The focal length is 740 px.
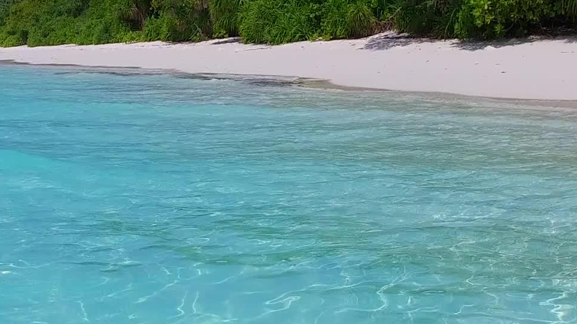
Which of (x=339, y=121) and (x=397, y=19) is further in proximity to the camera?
(x=397, y=19)

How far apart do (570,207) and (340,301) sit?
2.25m

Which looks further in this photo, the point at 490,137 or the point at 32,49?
the point at 32,49

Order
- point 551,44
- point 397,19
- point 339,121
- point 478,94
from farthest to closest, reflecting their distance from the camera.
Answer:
1. point 397,19
2. point 551,44
3. point 478,94
4. point 339,121

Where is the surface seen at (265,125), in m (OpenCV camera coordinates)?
(-0.29, -0.44, 8.96)

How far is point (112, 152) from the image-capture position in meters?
7.29

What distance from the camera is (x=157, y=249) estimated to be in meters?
4.20

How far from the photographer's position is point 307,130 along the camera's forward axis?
8523 mm

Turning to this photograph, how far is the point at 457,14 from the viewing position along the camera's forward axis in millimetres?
18311

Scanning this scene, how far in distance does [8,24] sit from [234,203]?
5792cm

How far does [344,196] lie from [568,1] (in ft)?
40.7

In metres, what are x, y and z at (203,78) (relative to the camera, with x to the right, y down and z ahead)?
(-2.06, -2.03, 17.71)

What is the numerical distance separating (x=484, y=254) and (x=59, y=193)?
313 centimetres

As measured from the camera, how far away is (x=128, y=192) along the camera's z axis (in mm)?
5566

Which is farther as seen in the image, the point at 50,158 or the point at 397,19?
the point at 397,19

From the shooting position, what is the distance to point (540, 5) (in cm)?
1628

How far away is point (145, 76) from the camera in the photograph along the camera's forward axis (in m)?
19.6

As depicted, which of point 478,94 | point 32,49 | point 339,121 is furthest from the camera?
point 32,49

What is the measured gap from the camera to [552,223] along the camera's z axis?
4680mm

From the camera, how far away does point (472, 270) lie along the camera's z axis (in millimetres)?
3876

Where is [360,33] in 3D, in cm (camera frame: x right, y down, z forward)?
(210, -378, 2176)

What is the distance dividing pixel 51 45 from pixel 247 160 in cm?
4475

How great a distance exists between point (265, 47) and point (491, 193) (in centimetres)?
1874
